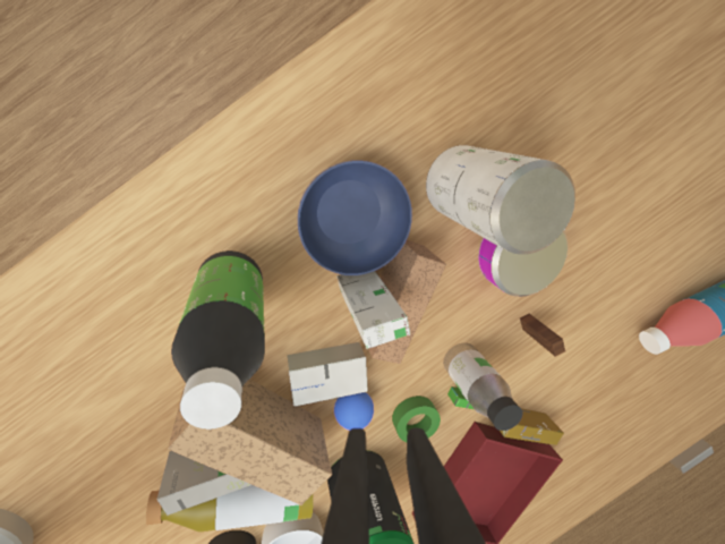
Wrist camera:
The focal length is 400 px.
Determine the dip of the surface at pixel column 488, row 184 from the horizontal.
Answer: 90 deg
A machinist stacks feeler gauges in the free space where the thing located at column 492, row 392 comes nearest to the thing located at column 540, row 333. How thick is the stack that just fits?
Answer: 60 millimeters
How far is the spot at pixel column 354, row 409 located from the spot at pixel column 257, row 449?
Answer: 103 millimeters
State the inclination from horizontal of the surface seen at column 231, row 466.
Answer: 0 deg
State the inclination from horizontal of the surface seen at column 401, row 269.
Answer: 90 deg
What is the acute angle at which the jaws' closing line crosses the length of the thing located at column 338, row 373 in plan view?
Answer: 4 deg
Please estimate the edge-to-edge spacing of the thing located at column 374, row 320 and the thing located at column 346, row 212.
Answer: 9 millimeters
